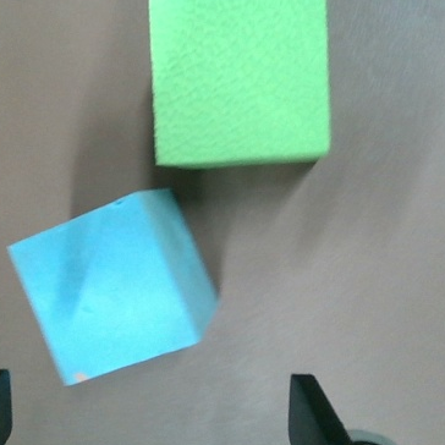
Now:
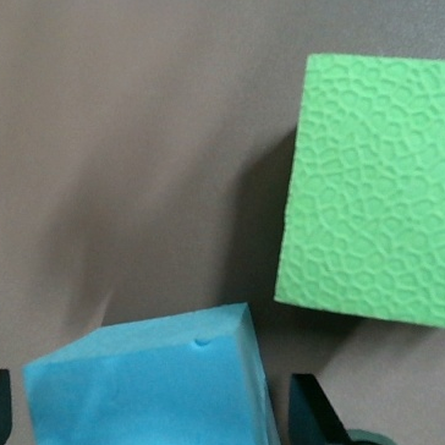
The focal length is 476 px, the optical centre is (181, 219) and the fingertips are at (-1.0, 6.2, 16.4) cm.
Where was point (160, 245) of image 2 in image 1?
[99, 160]
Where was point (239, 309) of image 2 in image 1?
[158, 190]
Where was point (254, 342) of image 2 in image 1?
[176, 215]
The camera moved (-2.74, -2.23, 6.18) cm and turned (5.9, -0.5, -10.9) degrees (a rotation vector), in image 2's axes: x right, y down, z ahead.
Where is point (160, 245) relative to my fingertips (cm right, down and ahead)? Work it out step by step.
In image 1: (99, 160)
Lens distortion: small
Without the rotation = (99, 160) rotated by (-5.9, 0.5, 10.9) degrees = (112, 195)
Parallax in y = 195 - 245 = -50 px
Pixels from centre = 195 - 219 = -24 px
Depth = (focal length * move down - pixels from centre * move ahead) / parallax = (476 * (-2.23) - (-24) * 6.18) / (-50) = (-1061.48 - (-148.32)) / (-50) = -913.16 / (-50) = 18.3 cm
Right of the camera = (x - centre x) * depth / focal length = (160 - 181) * 18.3 / 476 = -0.8 cm
Down from the camera = (y - centre y) * depth / focal length = (245 - 219) * 18.3 / 476 = 1.0 cm
Offset = (right, down, depth) - fingertips = (-0.8, 1.0, 18.3) - (-1.0, 6.2, 16.4) = (0.2, -5.2, 1.9) cm
Is that point where the fingertips would close? no
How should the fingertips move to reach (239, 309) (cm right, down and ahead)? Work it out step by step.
In image 1: (158, 190)
Lens distortion: small
Without the rotation = (158, 190) rotated by (-5.9, 0.5, 10.9) degrees = (163, 235)
Parallax in x = 163 - 239 = -76 px
Pixels from centre = 163 - 181 = -18 px
Depth = (focal length * move right - pixels from centre * move ahead) / parallax = (476 * (-2.74) - (-18) * 6.18) / (-76) = (-1304.24 - (-111.24)) / (-76) = -1193 / (-76) = 15.7 cm
Right of the camera = (x - centre x) * depth / focal length = (239 - 181) * 15.7 / 476 = 1.9 cm
Down from the camera = (y - centre y) * depth / focal length = (309 - 219) * 15.7 / 476 = 3.0 cm
Offset = (right, down, depth) - fingertips = (1.9, 3.0, 15.7) - (-1.0, 6.2, 16.4) = (2.9, -3.2, -0.7) cm
Is that point where the fingertips would close? no
